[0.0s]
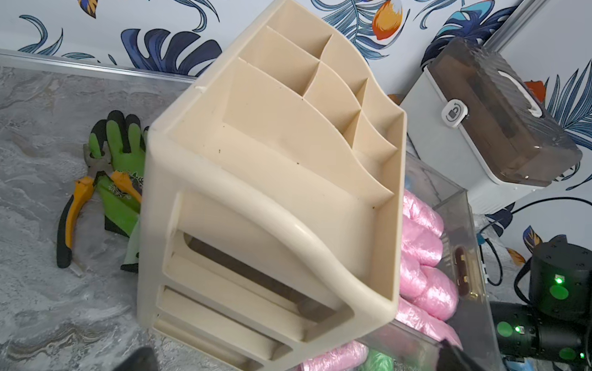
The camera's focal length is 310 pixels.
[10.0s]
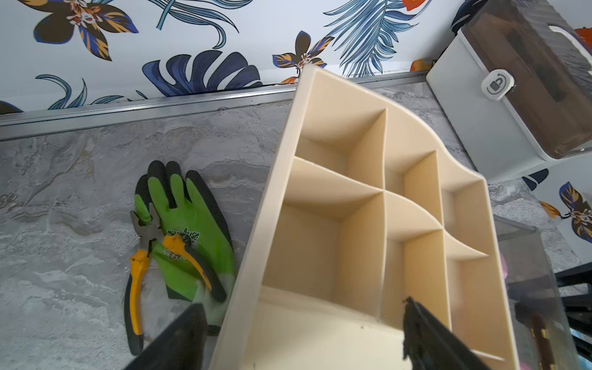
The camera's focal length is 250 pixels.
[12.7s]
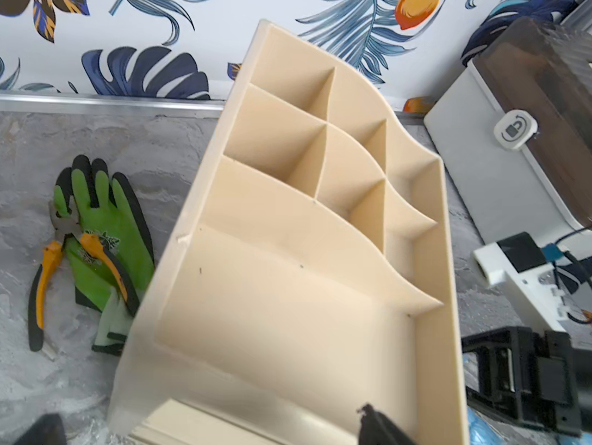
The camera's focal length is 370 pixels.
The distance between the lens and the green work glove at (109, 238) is 0.384 m.
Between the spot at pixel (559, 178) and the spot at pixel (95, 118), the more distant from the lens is the spot at pixel (559, 178).
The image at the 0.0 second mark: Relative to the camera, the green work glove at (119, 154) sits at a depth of 0.424 m.
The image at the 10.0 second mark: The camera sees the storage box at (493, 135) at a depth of 0.494 m.
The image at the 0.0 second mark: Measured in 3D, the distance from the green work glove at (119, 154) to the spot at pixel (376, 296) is 0.395 m.
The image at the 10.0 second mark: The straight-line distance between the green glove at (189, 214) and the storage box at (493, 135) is 0.596 m.
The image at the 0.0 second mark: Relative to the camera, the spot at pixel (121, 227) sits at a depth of 0.377 m.
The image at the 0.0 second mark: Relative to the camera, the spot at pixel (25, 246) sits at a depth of 0.335 m.
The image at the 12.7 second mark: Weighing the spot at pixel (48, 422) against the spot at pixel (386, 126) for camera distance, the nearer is the spot at pixel (48, 422).
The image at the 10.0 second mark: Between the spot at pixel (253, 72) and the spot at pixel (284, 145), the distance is 0.418 m.
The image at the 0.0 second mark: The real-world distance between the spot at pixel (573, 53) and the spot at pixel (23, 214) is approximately 0.987 m.
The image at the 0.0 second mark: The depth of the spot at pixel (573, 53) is 0.644 m.
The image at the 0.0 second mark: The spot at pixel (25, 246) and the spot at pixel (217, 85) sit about 0.318 m from each other.
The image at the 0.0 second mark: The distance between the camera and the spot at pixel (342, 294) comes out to 0.165 m.
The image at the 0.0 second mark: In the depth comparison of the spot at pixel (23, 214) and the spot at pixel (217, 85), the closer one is the spot at pixel (217, 85).
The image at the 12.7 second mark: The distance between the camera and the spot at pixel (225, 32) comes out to 0.529 m.
